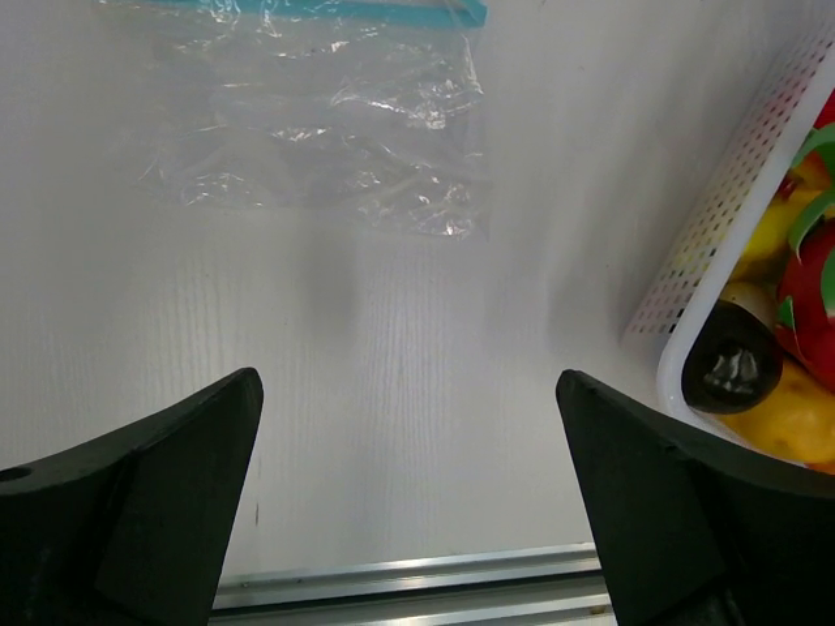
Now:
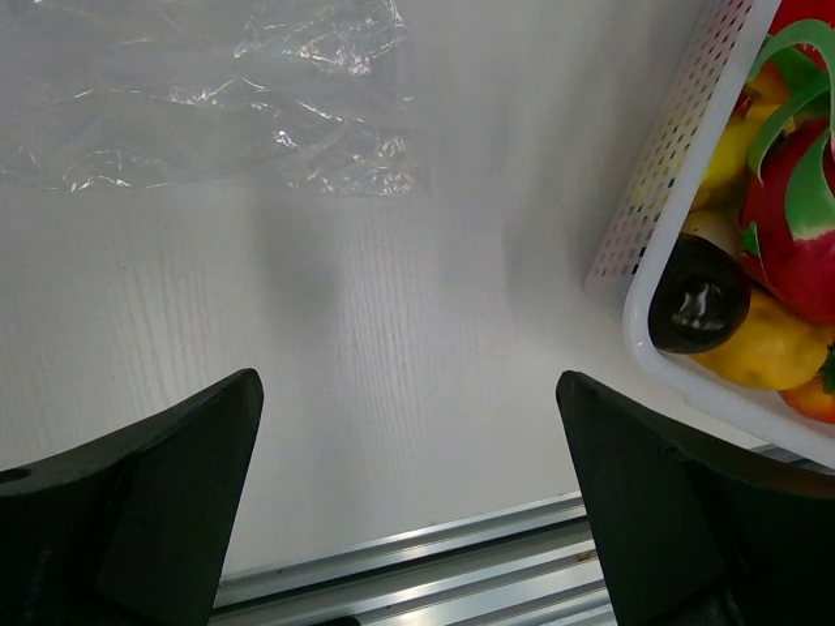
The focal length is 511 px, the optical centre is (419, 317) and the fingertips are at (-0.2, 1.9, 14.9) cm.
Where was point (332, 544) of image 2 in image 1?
[354, 560]
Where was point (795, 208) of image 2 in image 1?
[830, 287]
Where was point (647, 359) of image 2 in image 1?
[678, 411]
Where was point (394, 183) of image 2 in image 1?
[456, 226]
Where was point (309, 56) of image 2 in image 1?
[394, 109]
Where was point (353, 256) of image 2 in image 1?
[409, 289]
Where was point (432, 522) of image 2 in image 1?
[453, 552]
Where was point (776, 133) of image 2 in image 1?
[817, 217]
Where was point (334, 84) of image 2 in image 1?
[413, 134]
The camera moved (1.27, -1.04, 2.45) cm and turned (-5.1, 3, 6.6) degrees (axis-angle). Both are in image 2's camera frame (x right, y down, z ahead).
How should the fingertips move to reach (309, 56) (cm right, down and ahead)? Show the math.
Same point in image 1: (394, 109)
Lens distortion: small
Corrected for the turn = (394, 109) rotated by (5.1, -3, -6.6) degrees = (338, 59)
Parallax in x = 338 - 309 = 29 px
Pixels from centre = 338 - 419 = -81 px
Depth = (focal length * move right - pixels from centre * move ahead) / parallax = (511 * 1.27 - (-81) * 2.45) / 29 = (648.97 - (-198.45)) / 29 = 847.42 / 29 = 29.2 cm
Right of the camera ≈ -6.3 cm
Down from the camera ≈ -15.1 cm
Offset = (right, down, depth) - fingertips = (-6.3, -15.1, 29.2) - (-0.2, 1.9, 14.9) = (-6.1, -17.0, 14.3) cm
Between the fingers? no
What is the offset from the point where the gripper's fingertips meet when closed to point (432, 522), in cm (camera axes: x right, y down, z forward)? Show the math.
Same point in image 1: (453, 552)
Lens distortion: small
Corrected for the turn = (453, 552) rotated by (5.1, -3, -6.6) degrees = (449, 495)
Parallax in y = 495 - 522 = -27 px
Pixels from centre = 495 - 317 = 178 px
Depth = (focal length * move down - pixels from centre * move ahead) / parallax = (511 * (-1.04) - 178 * 2.45) / (-27) = (-531.44 - 436.1) / (-27) = -967.54 / (-27) = 35.8 cm
Right of the camera = (x - centre x) * depth / focal length = (432 - 419) * 35.8 / 511 = 0.9 cm
Down from the camera = (y - centre y) * depth / focal length = (522 - 317) * 35.8 / 511 = 14.4 cm
Offset = (right, down, depth) - fingertips = (0.9, 14.4, 35.8) - (-0.2, 1.9, 14.9) = (1.1, 12.5, 20.9) cm
Between the fingers? no
